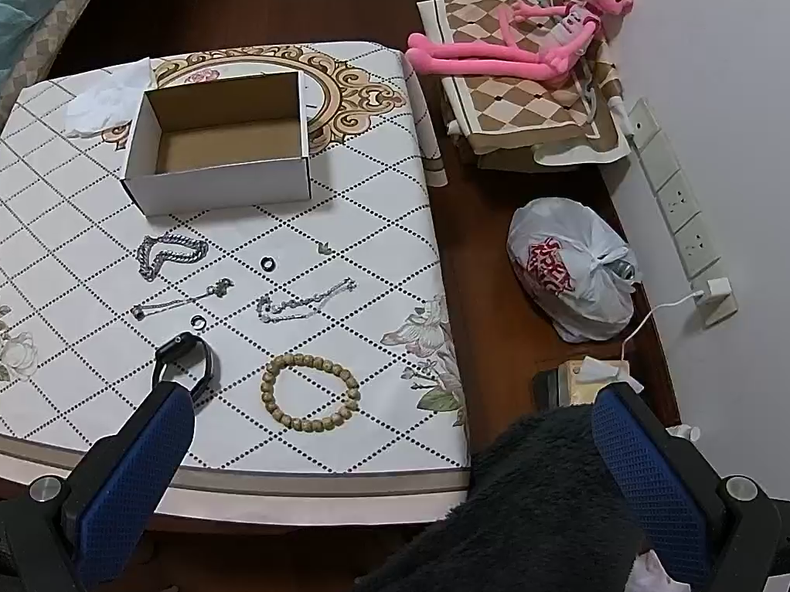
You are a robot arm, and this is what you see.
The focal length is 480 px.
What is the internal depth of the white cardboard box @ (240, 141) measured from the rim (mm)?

67 millimetres.

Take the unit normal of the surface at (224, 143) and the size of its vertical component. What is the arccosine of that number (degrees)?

1 degree.

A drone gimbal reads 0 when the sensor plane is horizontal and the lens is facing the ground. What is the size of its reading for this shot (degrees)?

22 degrees.

